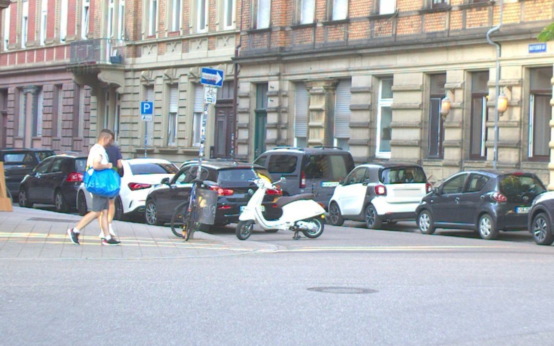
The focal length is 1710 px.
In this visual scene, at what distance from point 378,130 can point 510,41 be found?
728 cm

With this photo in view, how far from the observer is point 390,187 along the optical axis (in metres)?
39.2

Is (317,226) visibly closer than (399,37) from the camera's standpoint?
Yes

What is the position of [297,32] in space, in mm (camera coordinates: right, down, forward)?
(633, -4237, 51843)

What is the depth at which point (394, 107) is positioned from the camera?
155ft

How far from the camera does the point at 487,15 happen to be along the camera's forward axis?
42452 mm

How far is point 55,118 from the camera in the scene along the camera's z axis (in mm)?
73488

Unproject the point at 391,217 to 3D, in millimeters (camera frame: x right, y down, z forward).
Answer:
(2613, 1011, 39269)

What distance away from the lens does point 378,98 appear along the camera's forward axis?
4750cm

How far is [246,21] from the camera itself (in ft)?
183

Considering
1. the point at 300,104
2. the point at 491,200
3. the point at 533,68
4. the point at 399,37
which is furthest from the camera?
the point at 300,104

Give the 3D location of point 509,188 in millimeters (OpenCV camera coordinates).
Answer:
(4847, 323, 35602)

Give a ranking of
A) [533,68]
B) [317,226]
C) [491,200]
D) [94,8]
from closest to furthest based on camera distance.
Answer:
[317,226] < [491,200] < [533,68] < [94,8]

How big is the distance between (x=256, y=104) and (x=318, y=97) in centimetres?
367

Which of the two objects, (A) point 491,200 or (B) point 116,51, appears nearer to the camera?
(A) point 491,200

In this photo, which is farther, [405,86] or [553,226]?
[405,86]

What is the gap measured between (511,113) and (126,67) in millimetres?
24701

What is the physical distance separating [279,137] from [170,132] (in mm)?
8612

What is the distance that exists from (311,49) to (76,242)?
81.5 feet

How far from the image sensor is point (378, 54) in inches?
1872

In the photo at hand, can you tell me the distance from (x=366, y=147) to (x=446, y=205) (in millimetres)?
10533

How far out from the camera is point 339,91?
49.4m

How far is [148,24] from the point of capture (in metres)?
63.1
